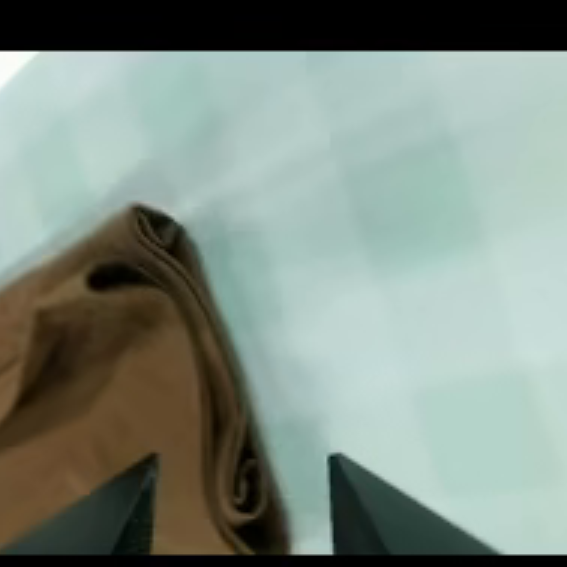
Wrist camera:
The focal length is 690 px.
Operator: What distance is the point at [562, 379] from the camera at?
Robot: It's roughly 23 centimetres from the lens.
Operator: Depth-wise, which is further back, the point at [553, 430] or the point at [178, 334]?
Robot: That's the point at [178, 334].
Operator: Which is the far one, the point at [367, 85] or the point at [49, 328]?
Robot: Looks like the point at [49, 328].
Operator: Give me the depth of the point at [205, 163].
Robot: 29 centimetres, roughly.
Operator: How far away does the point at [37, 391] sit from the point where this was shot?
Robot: The point at [37, 391] sits about 35 centimetres away.
